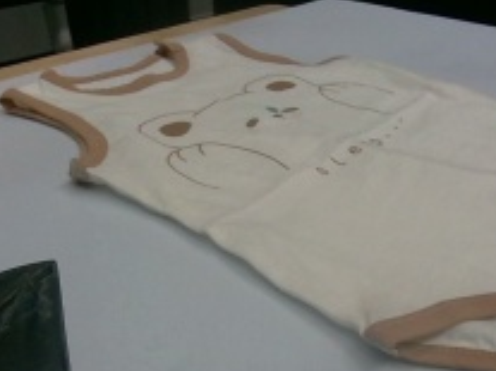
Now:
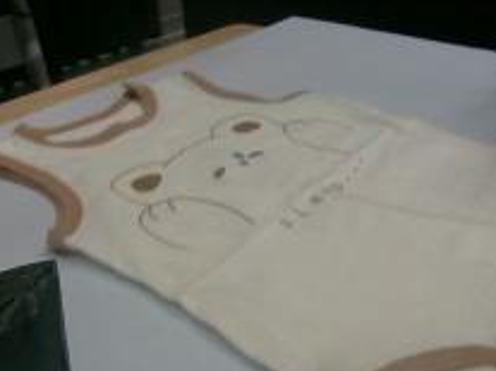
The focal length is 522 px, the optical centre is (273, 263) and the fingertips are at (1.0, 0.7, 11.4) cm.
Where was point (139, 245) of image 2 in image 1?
[166, 181]
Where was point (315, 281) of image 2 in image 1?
[354, 223]
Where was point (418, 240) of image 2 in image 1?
[464, 192]
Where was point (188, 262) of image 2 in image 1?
[217, 199]
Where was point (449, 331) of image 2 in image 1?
out of view
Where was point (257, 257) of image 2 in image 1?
[291, 198]
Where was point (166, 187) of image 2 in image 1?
[196, 133]
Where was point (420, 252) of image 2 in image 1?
[467, 203]
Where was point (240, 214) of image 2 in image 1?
[274, 160]
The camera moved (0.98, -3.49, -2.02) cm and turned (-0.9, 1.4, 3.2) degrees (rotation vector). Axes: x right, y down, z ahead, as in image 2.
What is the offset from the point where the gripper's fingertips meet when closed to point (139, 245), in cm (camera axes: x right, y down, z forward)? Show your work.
Same point in image 1: (166, 181)
Lens distortion: small
Without the rotation = (166, 181) rotated by (0.9, -1.4, -3.2) degrees = (148, 179)
Disparity in y = 179 − 245 = -66 px
Pixels from centre = 179 − 263 = -84 px
Depth = (focal length × move down − pixels from centre × move ahead) / disparity = (522 × (-3.49) − (-84) × (-2.02)) / (-66) = (-1821.78 − 169.68) / (-66) = -1991.46 / (-66) = 30.2 cm
Right of the camera = (x − centre x) × depth / focal length = (139 − 273) × 30.2 / 522 = -7.8 cm
Down from the camera = (y − centre y) × depth / focal length = (245 − 263) × 30.2 / 522 = -1.0 cm
Offset = (right, down, depth) − fingertips = (-7.8, -1.0, 30.2) − (1.0, 0.7, 11.4) = (-8.8, -1.7, 18.8) cm
Between the fingers? no
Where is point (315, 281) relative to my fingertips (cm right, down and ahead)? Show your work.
Same point in image 1: (354, 223)
Lens distortion: small
Without the rotation = (354, 223) rotated by (0.9, -1.4, -3.2) degrees = (339, 211)
Disparity in y = 211 − 281 = -70 px
Pixels from centre = 211 − 263 = -52 px
Depth = (focal length × move down − pixels from centre × move ahead) / disparity = (522 × (-3.49) − (-52) × (-2.02)) / (-70) = (-1821.78 − 105.04) / (-70) = -1926.82 / (-70) = 27.5 cm
Right of the camera = (x − centre x) × depth / focal length = (315 − 273) × 27.5 / 522 = 2.2 cm
Down from the camera = (y − centre y) × depth / focal length = (281 − 263) × 27.5 / 522 = 0.9 cm
Offset = (right, down, depth) − fingertips = (2.2, 0.9, 27.5) − (1.0, 0.7, 11.4) = (1.2, 0.2, 16.1) cm
Between the fingers? no
